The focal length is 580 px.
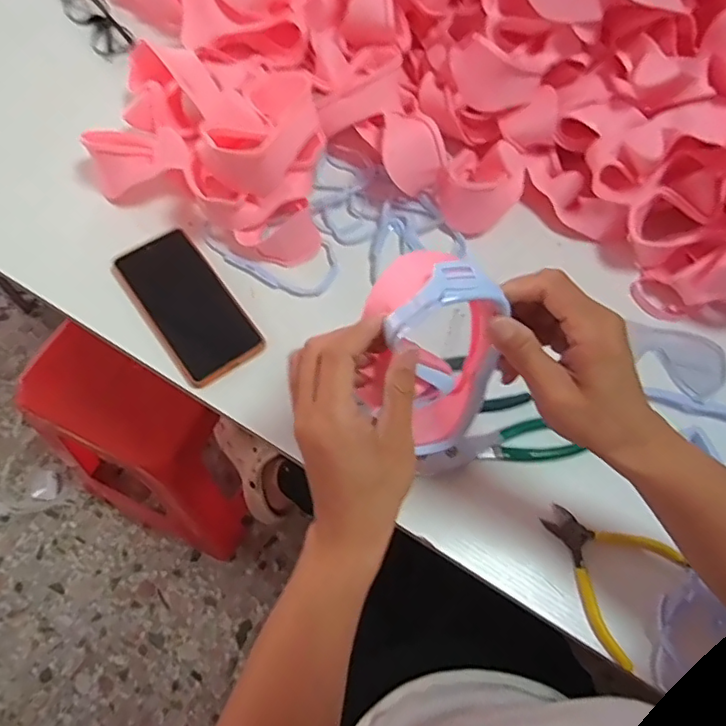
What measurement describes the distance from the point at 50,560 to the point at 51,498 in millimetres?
126

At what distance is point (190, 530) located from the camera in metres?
1.098

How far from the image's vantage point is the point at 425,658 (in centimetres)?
58.9

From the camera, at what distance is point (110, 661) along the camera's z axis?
112.7 cm

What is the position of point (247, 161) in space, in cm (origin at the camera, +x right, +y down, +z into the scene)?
(-10.3, -18.0, 51.6)

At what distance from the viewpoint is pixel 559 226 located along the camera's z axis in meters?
0.627

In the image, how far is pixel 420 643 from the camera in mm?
597

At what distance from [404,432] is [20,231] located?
494mm

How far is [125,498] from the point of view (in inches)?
43.84

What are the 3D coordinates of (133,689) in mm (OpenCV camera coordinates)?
(-441, 628, 1118)

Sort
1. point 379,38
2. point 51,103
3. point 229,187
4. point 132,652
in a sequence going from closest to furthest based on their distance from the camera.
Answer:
point 229,187 < point 379,38 < point 51,103 < point 132,652

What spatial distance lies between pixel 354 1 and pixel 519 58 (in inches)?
7.06

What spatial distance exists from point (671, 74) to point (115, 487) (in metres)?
1.072

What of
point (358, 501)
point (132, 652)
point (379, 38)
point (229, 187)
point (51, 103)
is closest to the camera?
point (358, 501)

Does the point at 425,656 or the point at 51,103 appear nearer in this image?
the point at 425,656

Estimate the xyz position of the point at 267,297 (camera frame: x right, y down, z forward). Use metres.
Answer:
(-0.094, -0.065, 0.572)

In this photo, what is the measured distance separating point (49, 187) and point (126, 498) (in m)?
0.675

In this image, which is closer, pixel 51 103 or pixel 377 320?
pixel 377 320

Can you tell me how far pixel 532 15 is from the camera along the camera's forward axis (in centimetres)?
55.6

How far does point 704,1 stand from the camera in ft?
1.914

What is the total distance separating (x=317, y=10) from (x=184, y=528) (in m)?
0.889

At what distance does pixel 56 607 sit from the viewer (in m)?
1.165

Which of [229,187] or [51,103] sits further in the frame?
[51,103]
